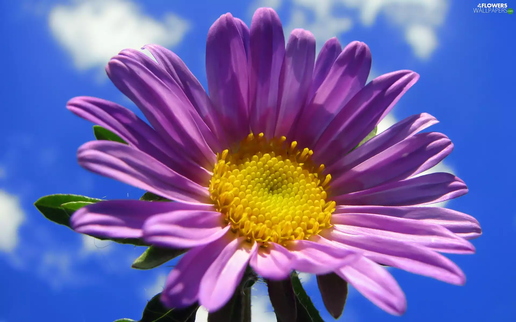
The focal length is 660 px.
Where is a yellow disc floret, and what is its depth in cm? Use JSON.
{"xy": [271, 190], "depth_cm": 12.2}
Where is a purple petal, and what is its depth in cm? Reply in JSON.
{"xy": [398, 255], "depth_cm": 10.1}
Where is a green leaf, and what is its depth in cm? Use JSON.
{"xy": [68, 207], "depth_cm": 10.2}
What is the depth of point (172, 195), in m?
0.104
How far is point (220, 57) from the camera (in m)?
0.114
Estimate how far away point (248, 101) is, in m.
0.122
